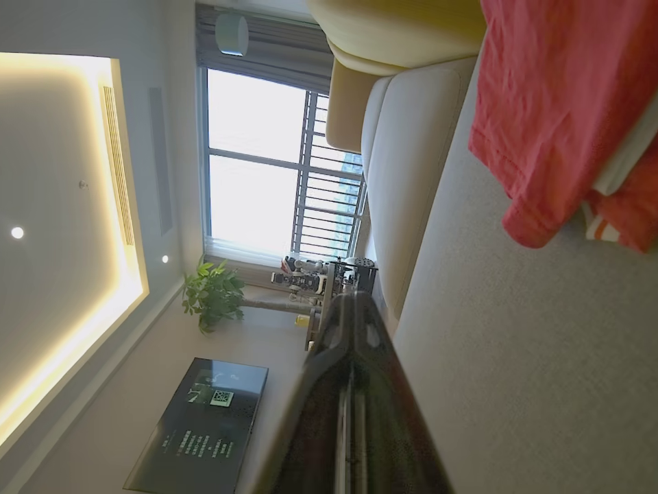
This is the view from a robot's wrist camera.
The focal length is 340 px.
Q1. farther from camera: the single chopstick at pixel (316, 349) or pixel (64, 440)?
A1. Not in this picture

Q2. is pixel (71, 267) nearer to camera compared to pixel (130, 331)
A2. Yes

Q3. From where the camera stands, is pixel (82, 320) or pixel (603, 457) closer?
A3. pixel (603, 457)

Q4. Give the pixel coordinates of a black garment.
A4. Not in frame

